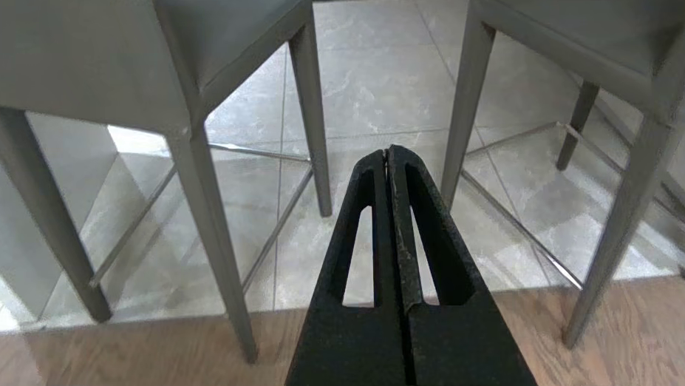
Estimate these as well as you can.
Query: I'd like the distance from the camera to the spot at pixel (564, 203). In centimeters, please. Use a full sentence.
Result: The spot at pixel (564, 203) is at a depth of 119.5 centimeters.
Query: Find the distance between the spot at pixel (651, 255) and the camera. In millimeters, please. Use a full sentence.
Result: The camera sees the spot at pixel (651, 255) at a depth of 1058 millimeters.
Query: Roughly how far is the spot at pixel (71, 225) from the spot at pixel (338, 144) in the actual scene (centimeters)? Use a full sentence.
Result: Taking depth into account, the spot at pixel (71, 225) and the spot at pixel (338, 144) are 76.0 centimeters apart.
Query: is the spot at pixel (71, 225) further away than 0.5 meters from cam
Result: Yes.
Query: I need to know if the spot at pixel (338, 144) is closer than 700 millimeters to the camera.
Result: No.
